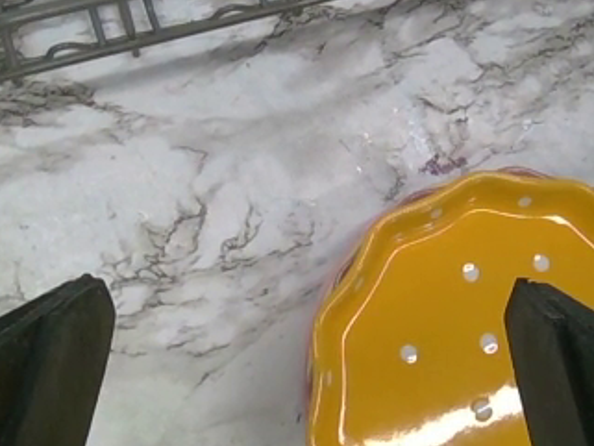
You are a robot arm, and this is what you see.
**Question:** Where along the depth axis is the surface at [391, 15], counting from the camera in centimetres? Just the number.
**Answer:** 39.1

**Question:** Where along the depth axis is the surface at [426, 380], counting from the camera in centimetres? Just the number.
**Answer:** 32.1

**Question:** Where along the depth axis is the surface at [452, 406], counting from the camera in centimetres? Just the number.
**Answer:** 32.1

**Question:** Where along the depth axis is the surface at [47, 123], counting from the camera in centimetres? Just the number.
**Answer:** 36.3

